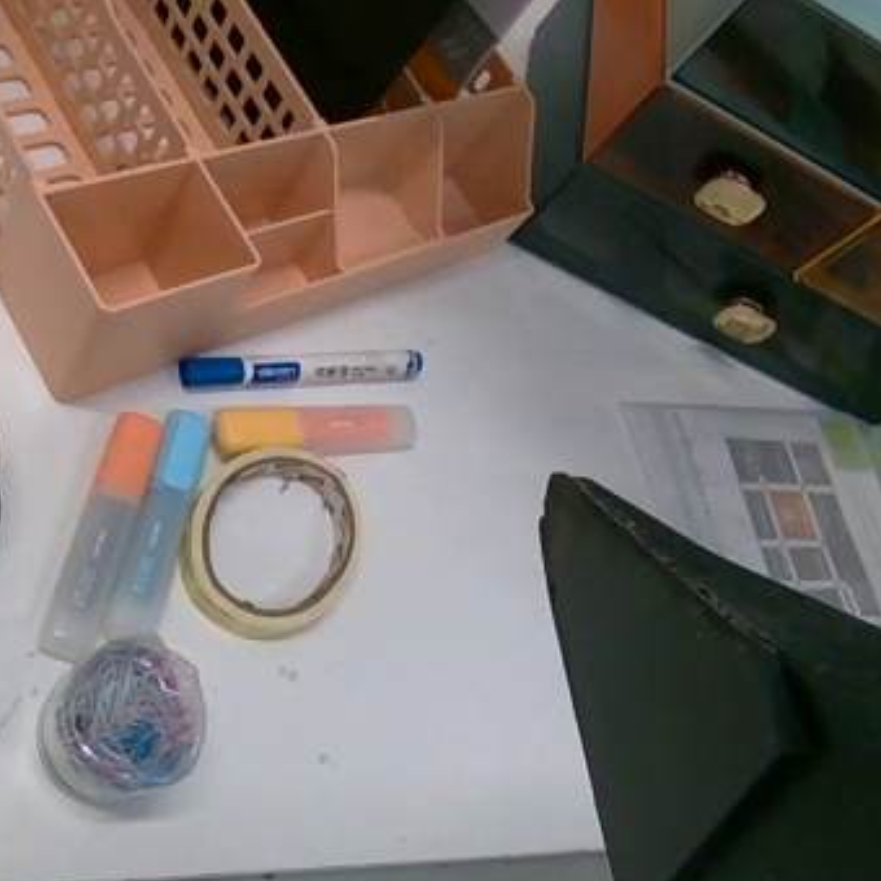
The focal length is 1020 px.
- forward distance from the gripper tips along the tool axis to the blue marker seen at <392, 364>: 287 millimetres
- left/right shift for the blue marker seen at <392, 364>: Right by 53 millimetres
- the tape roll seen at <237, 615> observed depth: 458 millimetres
